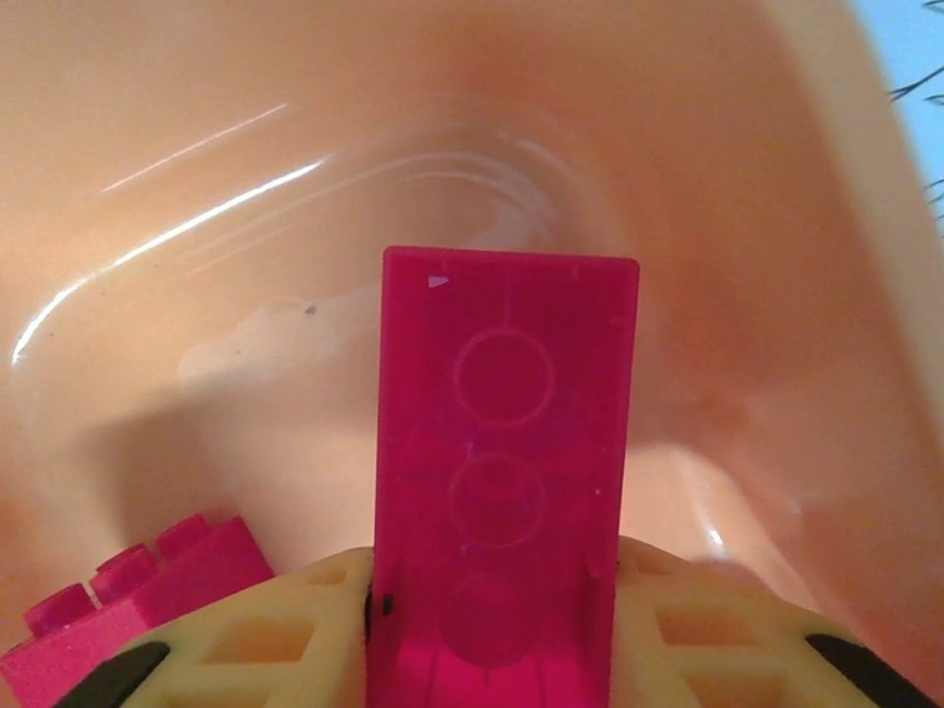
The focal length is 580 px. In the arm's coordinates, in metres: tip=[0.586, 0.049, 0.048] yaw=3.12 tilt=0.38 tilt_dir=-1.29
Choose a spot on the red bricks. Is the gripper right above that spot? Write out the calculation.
Red bricks: at (133, 605)
Spot straight below the gripper: (483, 573)
Error right in the picture ≈ -0.057 m
Error up in the picture ≈ -0.004 m
Picture right, in the arm's axes = (cos(yaw), sin(yaw)) = (cos(3.12), sin(3.12)) = (-1.000, 0.022)
Picture up, in the arm's axes = (-sin(yaw), cos(yaw)) = (-0.022, -1.000)
Move = error right × picture right + error up × picture up = -0.057 × (-1.000, 0.022) + (-0.004) × (-0.022, -1.000) = (0.057, 0.003) m
Goal = tip + move = (0.586, 0.049) + (0.057, 0.003) = (0.643, 0.052) m
Length of the move = √(0.057² + 0.003²) = 0.057 m
Lined up (within 0.02 m)? 0.057 ≥ 0.02, so no
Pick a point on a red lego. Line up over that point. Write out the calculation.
Red lego: at (505, 487)
Spot straight below the gripper: (483, 573)
Error right in the picture ≈ 0.005 m
Error up in the picture ≈ 0.021 m
Picture right, in the arm's axes = (cos(yaw), sin(yaw)) = (cos(3.12), sin(3.12)) = (-1.000, 0.022)
Picture up, in the arm's axes = (-sin(yaw), cos(yaw)) = (-0.022, -1.000)
Move = error right × picture right + error up × picture up = 0.005 × (-1.000, 0.022) + 0.021 × (-0.022, -1.000) = (-0.005, -0.021) m
Goal = tip + move = (0.586, 0.049) + (-0.005, -0.021) = (0.581, 0.028) m
Length of the move = √((-0.005)² + (-0.021)²) = 0.022 m
Lined up already (within 0.02 m)? 0.022 ≥ 0.02, so no
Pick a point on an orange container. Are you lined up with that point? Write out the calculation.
Orange container: at (221, 295)
Spot straight below the gripper: (483, 573)
Error right in the picture ≈ -0.054 m
Error up in the picture ≈ 0.047 m
Picture right, in the arm's axes = (cos(yaw), sin(yaw)) = (cos(3.12), sin(3.12)) = (-1.000, 0.022)
Picture up, in the arm's axes = (-sin(yaw), cos(yaw)) = (-0.022, -1.000)
Move = error right × picture right + error up × picture up = -0.054 × (-1.000, 0.022) + 0.047 × (-0.022, -1.000) = (0.053, -0.048) m
Goal = tip + move = (0.586, 0.049) + (0.053, -0.048) = (0.639, 0.001) m
Length of the move = √(0.053² + (-0.048)²) = 0.072 m
Lined up (within 0.02 m)? 0.072 ≥ 0.02, so no
